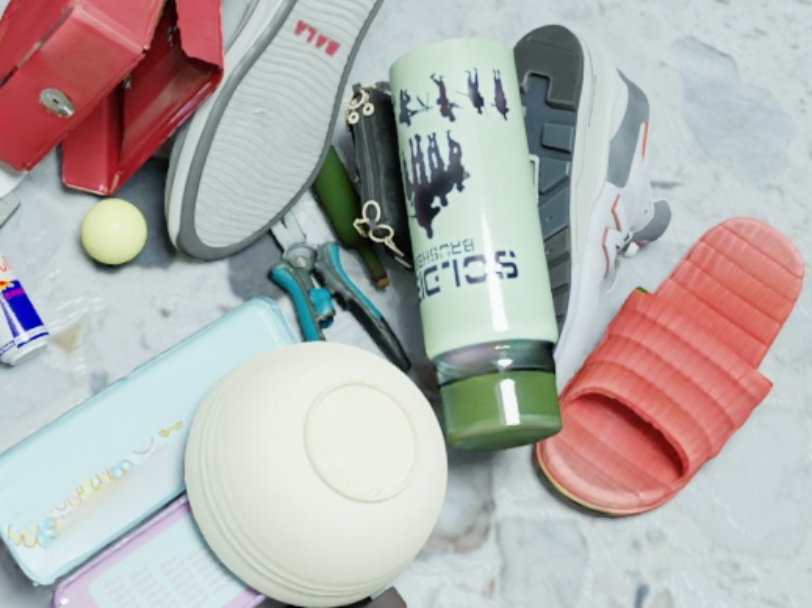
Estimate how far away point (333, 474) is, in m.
0.743
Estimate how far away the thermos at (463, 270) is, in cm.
82.8
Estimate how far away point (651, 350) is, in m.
0.862
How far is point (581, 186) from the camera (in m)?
0.853
